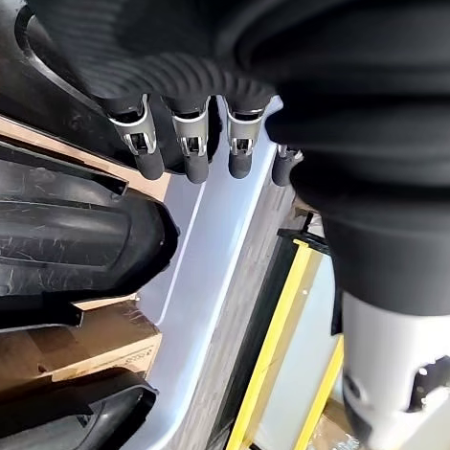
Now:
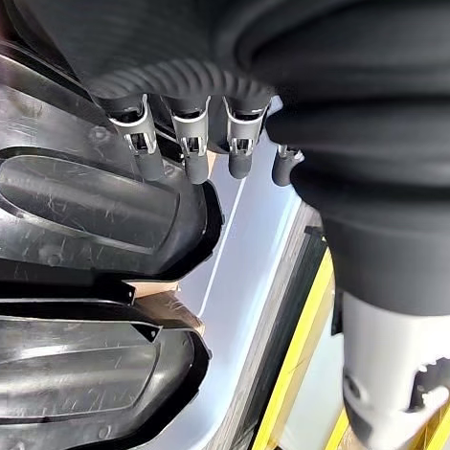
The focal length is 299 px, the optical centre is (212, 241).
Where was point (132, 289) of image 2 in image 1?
[80, 311]
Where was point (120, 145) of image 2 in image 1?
[63, 181]
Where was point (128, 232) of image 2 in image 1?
[77, 258]
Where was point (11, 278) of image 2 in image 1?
out of view
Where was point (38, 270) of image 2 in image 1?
out of view
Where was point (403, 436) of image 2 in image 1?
on the gripper
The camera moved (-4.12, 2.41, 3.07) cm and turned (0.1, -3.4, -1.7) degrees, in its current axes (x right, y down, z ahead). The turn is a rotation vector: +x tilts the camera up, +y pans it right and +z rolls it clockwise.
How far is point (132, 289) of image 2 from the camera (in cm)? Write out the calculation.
In image 1: (80, 311)
Lens distortion: small
With the camera's turn undone = (80, 311) rotated by (-0.1, 3.4, 1.7) degrees = (99, 306)
Shift in x = 99 - 132 = -33 px
Pixels from centre = 99 - 212 = -113 px
Depth = (focal length * move right - pixels from centre * move ahead) / shift = (299 * (-4.12) - (-113) * 3.07) / (-33) = (-1231.88 - (-346.91)) / (-33) = -884.97 / (-33) = 26.8 cm
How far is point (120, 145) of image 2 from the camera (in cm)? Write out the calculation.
In image 1: (63, 181)
Lens distortion: small
With the camera's turn undone = (63, 181) rotated by (-0.1, 3.4, 1.7) degrees = (86, 179)
Shift in x = 86 - 120 = -34 px
Pixels from centre = 86 - 212 = -126 px
Depth = (focal length * move right - pixels from centre * move ahead) / shift = (299 * (-4.12) - (-126) * 3.07) / (-34) = (-1231.88 - (-386.82)) / (-34) = -845.06 / (-34) = 24.9 cm
